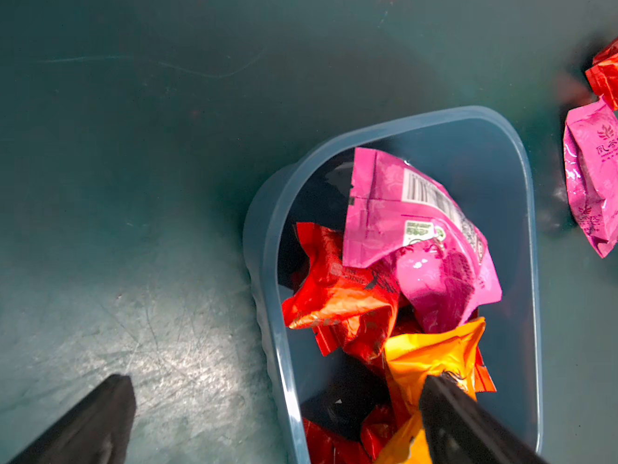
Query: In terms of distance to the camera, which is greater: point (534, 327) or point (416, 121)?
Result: point (534, 327)
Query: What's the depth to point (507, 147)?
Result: 174 mm
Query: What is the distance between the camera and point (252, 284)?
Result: 167 mm
